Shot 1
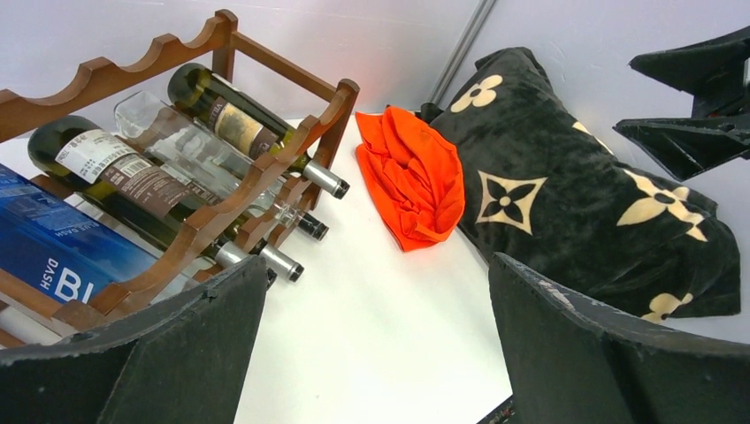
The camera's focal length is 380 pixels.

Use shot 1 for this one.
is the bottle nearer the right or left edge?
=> left
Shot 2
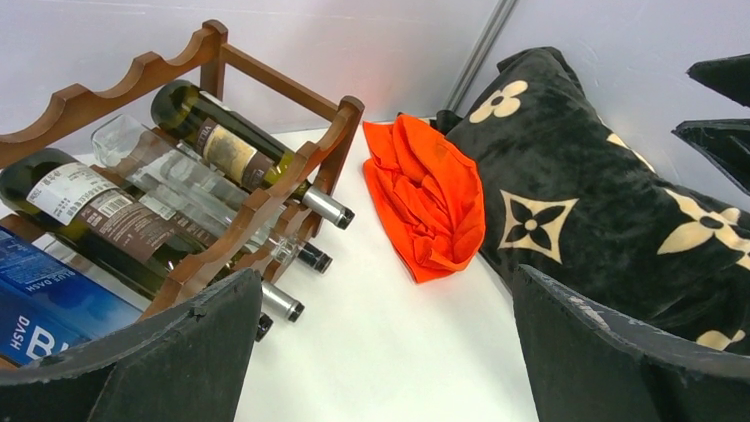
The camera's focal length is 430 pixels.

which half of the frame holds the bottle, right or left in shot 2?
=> left
